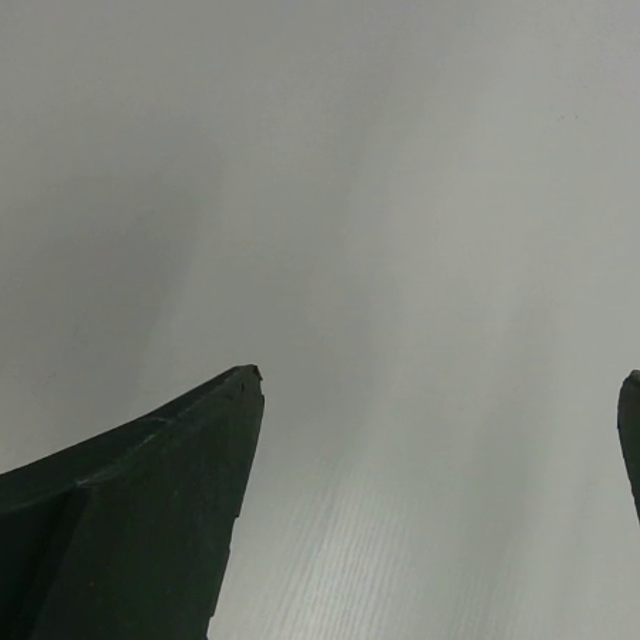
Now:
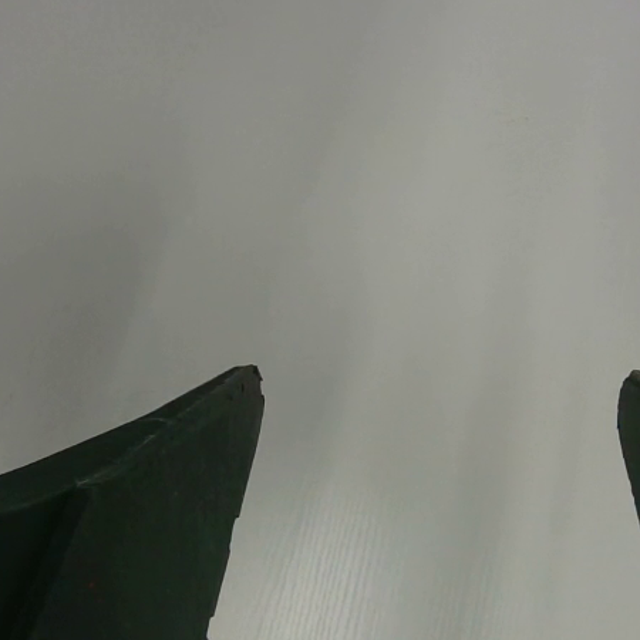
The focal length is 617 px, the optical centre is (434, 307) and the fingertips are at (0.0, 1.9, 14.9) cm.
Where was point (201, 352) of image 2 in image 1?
[228, 348]
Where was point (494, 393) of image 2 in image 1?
[518, 396]
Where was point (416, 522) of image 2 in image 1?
[440, 520]
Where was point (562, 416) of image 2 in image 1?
[586, 421]
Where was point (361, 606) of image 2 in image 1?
[386, 600]
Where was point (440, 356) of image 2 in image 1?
[466, 358]
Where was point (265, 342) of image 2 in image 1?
[290, 340]
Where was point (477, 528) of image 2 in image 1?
[500, 527]
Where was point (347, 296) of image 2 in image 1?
[375, 297]
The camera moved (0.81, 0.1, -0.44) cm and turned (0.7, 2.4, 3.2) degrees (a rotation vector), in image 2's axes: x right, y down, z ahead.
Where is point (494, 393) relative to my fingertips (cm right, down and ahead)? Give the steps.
Match in image 1: (518, 396)
Lens distortion: small
With the camera's turn undone = (518, 396) rotated by (-0.7, -2.4, -3.2) degrees = (497, 399)
Disparity in y = 399 - 393 = 6 px, too small to triangulate
Depth ≈ 37.3 cm
Right of the camera = (x - centre x) * depth / focal length = (494 - 434) * 37.3 / 617 = 3.6 cm
Down from the camera = (y - centre y) * depth / focal length = (393 - 307) * 37.3 / 617 = 5.2 cm
From the fingertips = (right, down, depth) - fingertips = (3.6, 5.2, 37.3) - (0.0, 1.9, 14.9) = (3.6, 3.3, 22.4) cm
If I closed now, would that point be between the fingertips? no
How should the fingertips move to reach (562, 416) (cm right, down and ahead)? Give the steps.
Match in image 1: (586, 421)
Lens distortion: small
With the camera's turn undone = (586, 421) rotated by (-0.7, -2.4, -3.2) degrees = (565, 420)
Disparity in y = 420 - 416 = 4 px, too small to triangulate
Depth ≈ 39.6 cm
Right of the camera = (x - centre x) * depth / focal length = (562 - 434) * 39.6 / 617 = 8.2 cm
Down from the camera = (y - centre y) * depth / focal length = (416 - 307) * 39.6 / 617 = 7.0 cm
From the fingertips = (right, down, depth) - fingertips = (8.2, 7.0, 39.6) - (0.0, 1.9, 14.9) = (8.2, 5.1, 24.7) cm
If I closed now, would that point be between the fingertips? no
